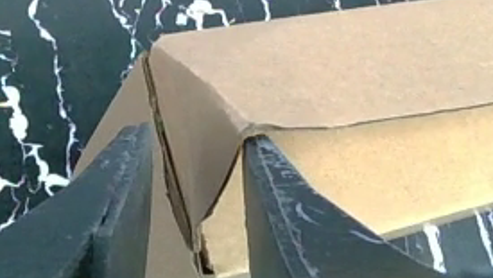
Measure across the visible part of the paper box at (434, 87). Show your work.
Real size ≈ 6.6 cm
Endpoints: (410, 2), (470, 210)
Size in pixels = √((470 - 410)² + (210 - 2)²) = 216 px
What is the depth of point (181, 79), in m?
0.165
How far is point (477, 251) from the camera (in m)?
0.403
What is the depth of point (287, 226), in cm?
9.2
